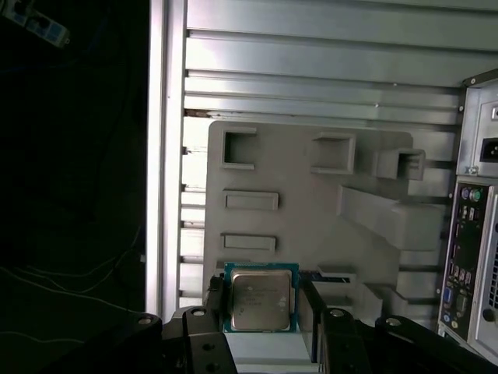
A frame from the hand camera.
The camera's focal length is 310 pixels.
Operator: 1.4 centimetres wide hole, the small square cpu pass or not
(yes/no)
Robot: no
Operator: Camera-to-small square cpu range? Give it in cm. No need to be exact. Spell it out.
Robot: fifteen centimetres
